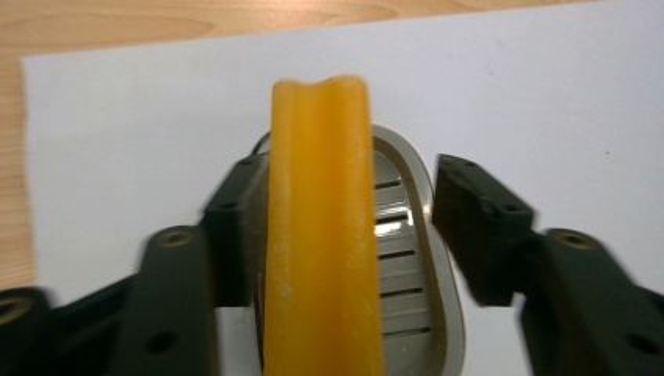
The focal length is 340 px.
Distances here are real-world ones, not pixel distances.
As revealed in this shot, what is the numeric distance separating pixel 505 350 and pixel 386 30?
0.702 ft

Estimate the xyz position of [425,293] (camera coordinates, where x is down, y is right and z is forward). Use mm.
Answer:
(45, 40, 145)

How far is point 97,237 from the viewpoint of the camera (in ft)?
0.569

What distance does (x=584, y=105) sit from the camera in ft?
0.816

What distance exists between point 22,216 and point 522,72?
0.323 m

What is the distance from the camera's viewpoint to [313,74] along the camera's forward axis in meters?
0.218

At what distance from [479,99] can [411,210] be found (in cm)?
12.5

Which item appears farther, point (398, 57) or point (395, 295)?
point (398, 57)

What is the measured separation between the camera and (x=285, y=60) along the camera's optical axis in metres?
0.218

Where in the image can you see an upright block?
(323,235)

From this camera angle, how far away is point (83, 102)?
0.191 metres

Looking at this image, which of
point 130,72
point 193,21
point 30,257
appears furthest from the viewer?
point 193,21

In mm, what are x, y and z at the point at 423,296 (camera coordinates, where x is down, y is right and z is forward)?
(46, 39, 145)

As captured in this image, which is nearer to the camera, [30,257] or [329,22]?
[30,257]

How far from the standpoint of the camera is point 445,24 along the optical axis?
0.811ft

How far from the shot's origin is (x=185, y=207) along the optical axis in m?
0.185

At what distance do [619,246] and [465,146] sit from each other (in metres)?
0.120

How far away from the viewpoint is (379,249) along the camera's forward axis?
15.2cm
